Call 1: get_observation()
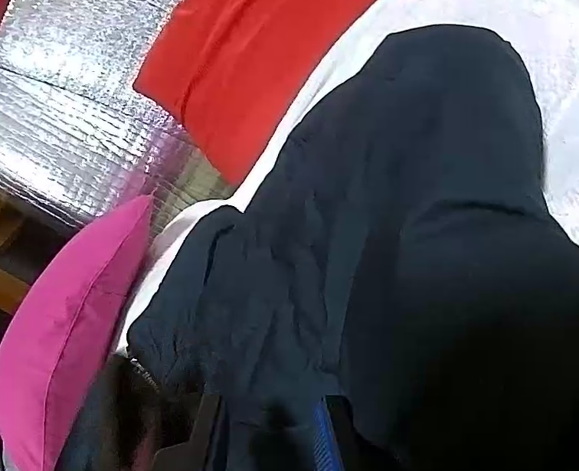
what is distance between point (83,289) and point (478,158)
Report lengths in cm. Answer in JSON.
{"value_cm": 40.0}

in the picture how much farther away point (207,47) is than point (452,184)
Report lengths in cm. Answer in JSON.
{"value_cm": 50.6}

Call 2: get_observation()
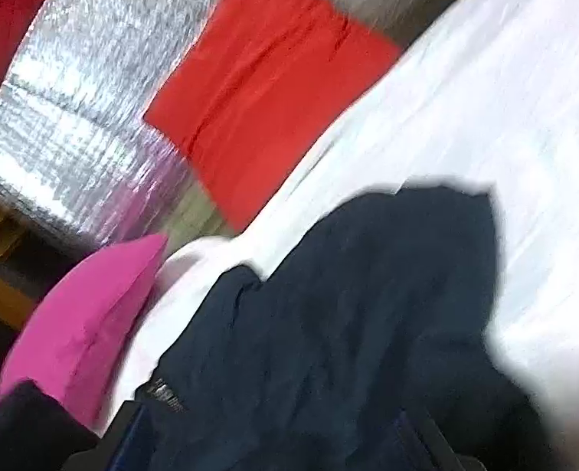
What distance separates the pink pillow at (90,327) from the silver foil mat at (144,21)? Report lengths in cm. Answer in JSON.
{"value_cm": 54.9}

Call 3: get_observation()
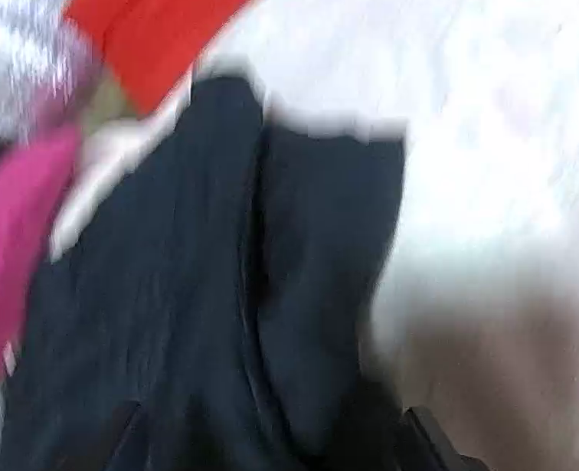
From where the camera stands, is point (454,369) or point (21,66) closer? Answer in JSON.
{"value": "point (454,369)"}

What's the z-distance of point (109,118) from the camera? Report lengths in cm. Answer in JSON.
{"value_cm": 97.9}

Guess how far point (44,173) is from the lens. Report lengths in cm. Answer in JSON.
{"value_cm": 55.9}

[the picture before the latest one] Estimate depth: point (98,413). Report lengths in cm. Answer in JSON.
{"value_cm": 52.1}

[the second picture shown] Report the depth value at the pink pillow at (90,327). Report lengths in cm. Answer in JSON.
{"value_cm": 47.7}

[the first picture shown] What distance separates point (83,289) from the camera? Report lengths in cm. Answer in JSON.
{"value_cm": 42.7}

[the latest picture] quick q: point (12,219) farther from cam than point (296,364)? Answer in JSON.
{"value": true}

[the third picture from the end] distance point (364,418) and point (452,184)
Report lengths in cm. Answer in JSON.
{"value_cm": 6.7}

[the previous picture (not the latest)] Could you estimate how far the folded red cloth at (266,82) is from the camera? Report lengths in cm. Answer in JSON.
{"value_cm": 64.1}

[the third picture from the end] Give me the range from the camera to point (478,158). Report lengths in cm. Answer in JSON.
{"value_cm": 12.7}

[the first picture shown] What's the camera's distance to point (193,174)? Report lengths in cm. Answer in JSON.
{"value_cm": 86.1}

